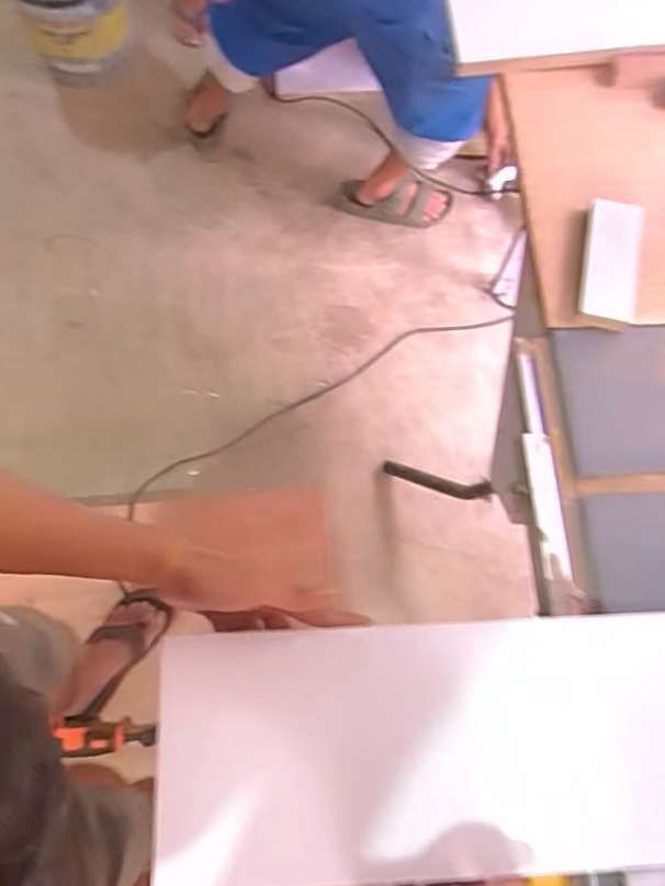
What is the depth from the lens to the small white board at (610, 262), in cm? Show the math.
Edge pixels: (617, 202), (604, 321)
True size across the view ~ 12.2 cm
Size in the image = sqrt((617 - 604)**2 + (321 - 202)**2) = 120 px
Focal length ~ 660 px
Depth = focal length * true size / size in the image = 660 * 12.2 / 120 = 67.1 cm
